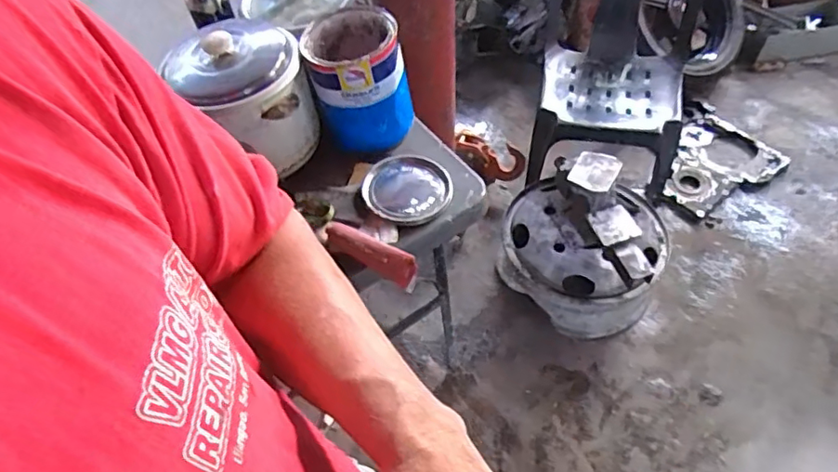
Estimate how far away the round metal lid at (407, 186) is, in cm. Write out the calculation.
Opposite edges: (360, 189), (453, 189)
Real size ≈ 15.8 cm
Apparent size = 453 - 360 = 93 px
Focal length ≈ 590 px
Depth = focal length × real size / apparent size = 590 × 15.8 / 93 = 100.2 cm
